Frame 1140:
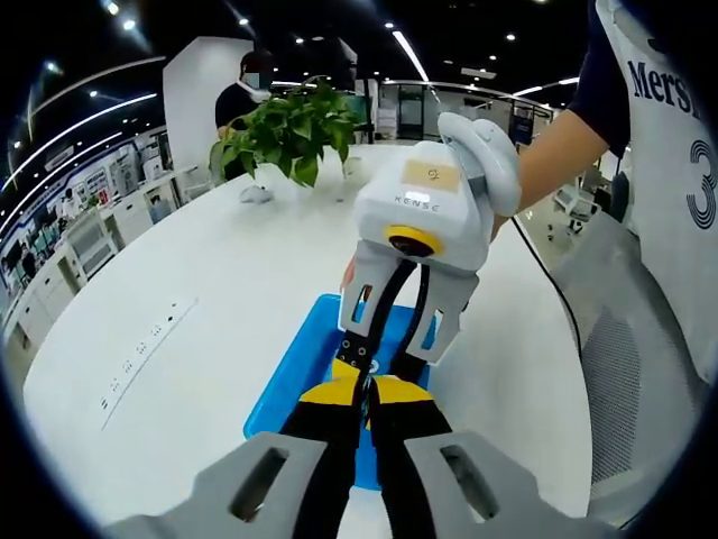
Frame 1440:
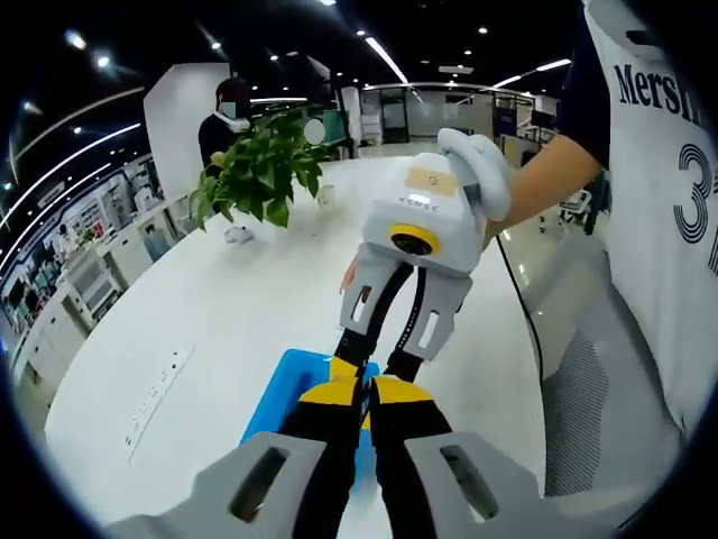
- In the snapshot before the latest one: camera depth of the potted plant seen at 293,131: 44 cm.
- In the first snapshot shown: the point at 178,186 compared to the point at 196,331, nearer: The point at 196,331.
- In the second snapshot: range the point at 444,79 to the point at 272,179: 645 cm.
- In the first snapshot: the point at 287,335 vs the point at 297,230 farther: The point at 297,230.
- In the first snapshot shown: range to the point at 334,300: 25 cm.
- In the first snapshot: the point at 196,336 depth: 26 cm.
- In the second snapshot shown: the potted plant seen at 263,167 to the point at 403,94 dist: 643 cm.
